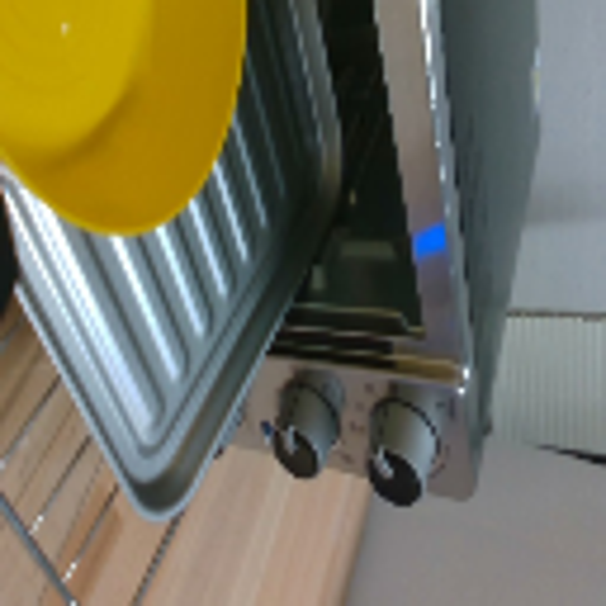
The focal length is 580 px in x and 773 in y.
Need depth of the ribbed baking sheet at (201, 319) from the camera. Measure in centimetres. Round it. Reply in plain English.
Answer: 29 cm.
Need depth of the yellow dish at (115, 101) from the camera. Measure in centimetres. Round it. Reply in plain English.
Answer: 24 cm.
Need depth of point (158, 286) from the camera. Measure in centimetres. Round it. Reply in plain English.
Answer: 26 cm.
Need depth of point (239, 508) from the camera. Measure in centimetres. Round it. Reply in plain English.
Answer: 48 cm.
Need depth of the oven at (390, 286) from the camera. Measure in centimetres. Round it. Reply in plain English.
Answer: 32 cm.
Need depth of point (471, 111) from the camera. Measure in centimetres. Round it. Reply in plain English.
Answer: 29 cm.
How far would I have to move to get from the oven at (390, 286) to the ribbed baking sheet at (201, 319) in a straight line in centimetres? Round it. Reply in plain English.
Answer: I'd say 10 cm.
